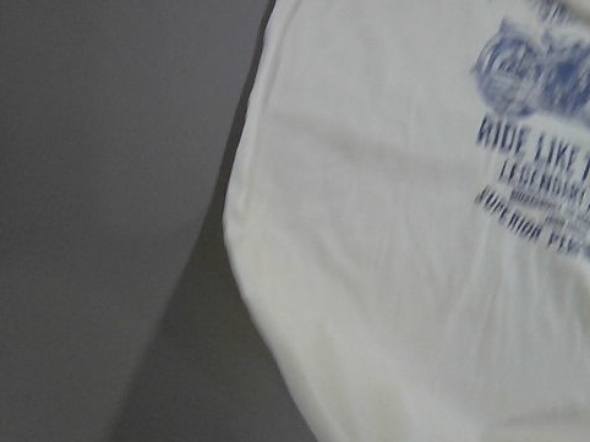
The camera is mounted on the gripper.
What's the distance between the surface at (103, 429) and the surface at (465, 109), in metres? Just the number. 0.261
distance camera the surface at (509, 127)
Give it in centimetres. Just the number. 34.4
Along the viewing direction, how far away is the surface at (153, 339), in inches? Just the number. 11.2
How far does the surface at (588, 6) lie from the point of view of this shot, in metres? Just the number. 0.359
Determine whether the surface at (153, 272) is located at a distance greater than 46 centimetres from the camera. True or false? false
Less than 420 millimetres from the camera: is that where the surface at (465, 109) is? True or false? true
